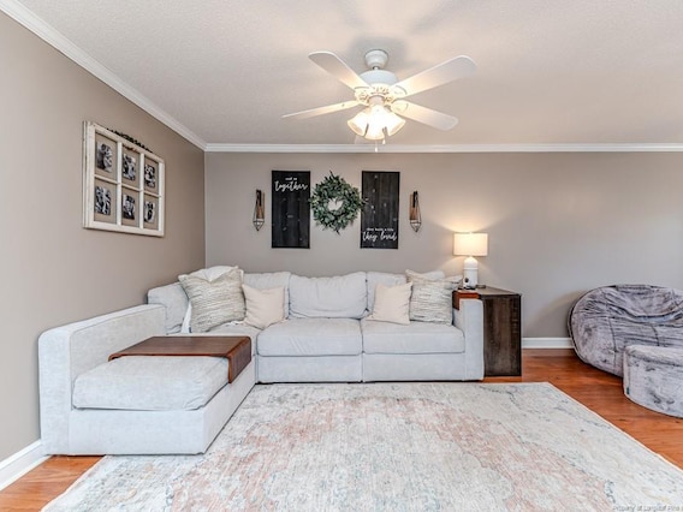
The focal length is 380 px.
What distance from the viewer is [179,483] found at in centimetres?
192

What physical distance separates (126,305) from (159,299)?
25 cm

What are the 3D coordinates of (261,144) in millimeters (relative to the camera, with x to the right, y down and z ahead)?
(-943, -1322, 4502)

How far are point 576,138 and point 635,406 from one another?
9.22 ft

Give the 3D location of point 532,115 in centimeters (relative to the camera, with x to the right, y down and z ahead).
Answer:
(178, -130, 343)

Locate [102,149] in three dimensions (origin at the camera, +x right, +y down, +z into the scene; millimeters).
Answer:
(-1673, -748, 2707)

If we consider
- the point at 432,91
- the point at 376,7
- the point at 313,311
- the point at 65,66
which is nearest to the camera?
the point at 376,7

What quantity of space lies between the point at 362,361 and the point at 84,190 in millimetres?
2443

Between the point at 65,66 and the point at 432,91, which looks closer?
the point at 65,66

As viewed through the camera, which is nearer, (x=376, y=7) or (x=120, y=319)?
(x=376, y=7)

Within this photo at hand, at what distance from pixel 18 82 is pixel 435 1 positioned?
2238 millimetres

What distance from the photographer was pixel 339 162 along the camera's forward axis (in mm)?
4524

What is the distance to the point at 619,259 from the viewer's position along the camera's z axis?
438cm

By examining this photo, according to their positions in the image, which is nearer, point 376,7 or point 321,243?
point 376,7

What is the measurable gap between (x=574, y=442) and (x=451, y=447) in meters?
0.77

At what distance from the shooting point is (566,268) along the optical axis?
14.5 ft

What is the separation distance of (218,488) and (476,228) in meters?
3.75

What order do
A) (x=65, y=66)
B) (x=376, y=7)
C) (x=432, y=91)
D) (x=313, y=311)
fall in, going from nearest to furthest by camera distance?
1. (x=376, y=7)
2. (x=65, y=66)
3. (x=432, y=91)
4. (x=313, y=311)

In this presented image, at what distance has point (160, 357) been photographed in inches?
96.4

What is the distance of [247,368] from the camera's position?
118 inches

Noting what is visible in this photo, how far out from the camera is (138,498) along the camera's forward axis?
181 centimetres

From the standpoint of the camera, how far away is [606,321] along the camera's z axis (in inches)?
142

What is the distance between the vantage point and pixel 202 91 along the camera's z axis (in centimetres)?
304
